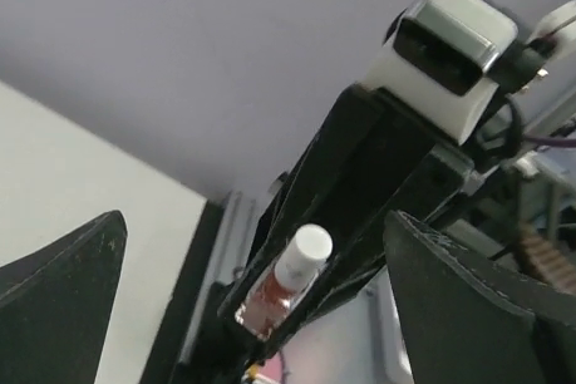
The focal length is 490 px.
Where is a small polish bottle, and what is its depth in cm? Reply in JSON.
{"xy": [274, 295], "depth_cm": 21.6}
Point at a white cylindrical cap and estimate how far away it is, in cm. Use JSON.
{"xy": [308, 252], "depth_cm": 19.4}
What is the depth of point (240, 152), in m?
0.832
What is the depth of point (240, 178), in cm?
86.5
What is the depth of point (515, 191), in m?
2.839
